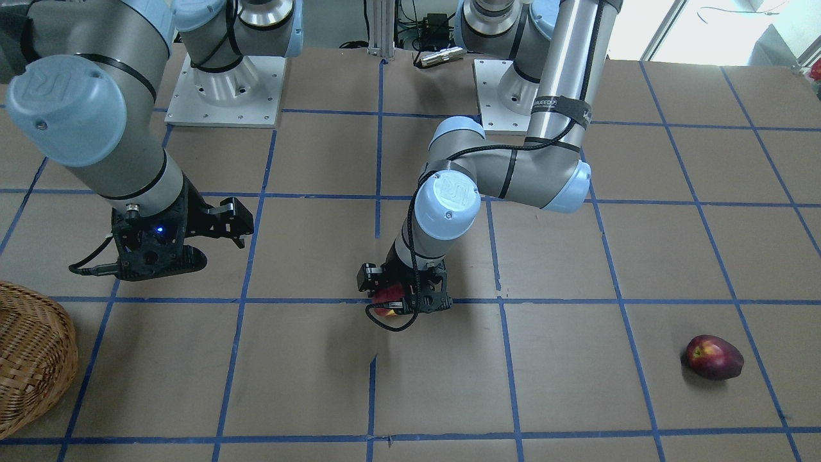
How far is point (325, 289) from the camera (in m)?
0.861
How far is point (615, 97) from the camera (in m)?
1.157
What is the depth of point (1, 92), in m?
1.070
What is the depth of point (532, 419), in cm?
75.8
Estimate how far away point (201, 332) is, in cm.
80.5
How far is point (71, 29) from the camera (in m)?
0.391
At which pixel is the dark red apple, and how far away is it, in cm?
(714, 357), 76.1 cm
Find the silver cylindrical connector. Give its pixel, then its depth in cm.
(449, 54), 118.1 cm
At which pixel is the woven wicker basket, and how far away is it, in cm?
(39, 351), 76.0 cm
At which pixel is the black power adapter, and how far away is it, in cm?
(435, 25), 223.3 cm
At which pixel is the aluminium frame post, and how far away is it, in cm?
(381, 12), 108.6 cm
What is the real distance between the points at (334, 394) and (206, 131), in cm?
67.6
